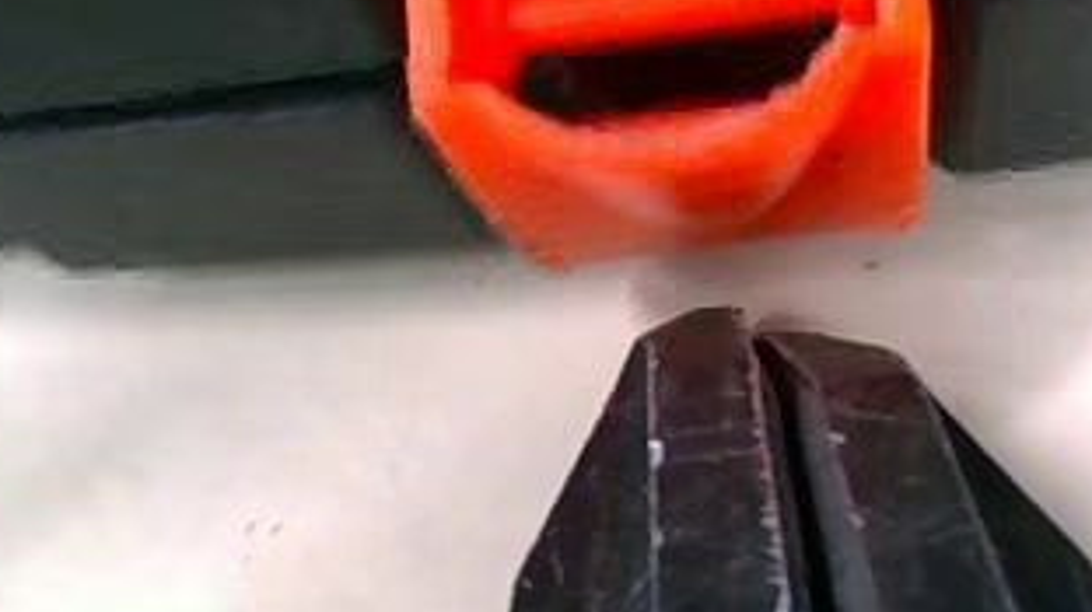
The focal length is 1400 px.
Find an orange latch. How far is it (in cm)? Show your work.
Pixel: (694, 141)
Opposite edges: (409, 60), (928, 5)
Size in pixels = sqrt((928 - 409)**2 + (60 - 5)**2) = 522 px
Real size ~ 2.7 cm
Distance = focal length * real size / size in pixels = 1400 * 2.7 / 522 = 7.2 cm
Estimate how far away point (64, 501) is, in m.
0.12
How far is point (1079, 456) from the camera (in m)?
0.10
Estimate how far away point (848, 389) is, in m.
0.09
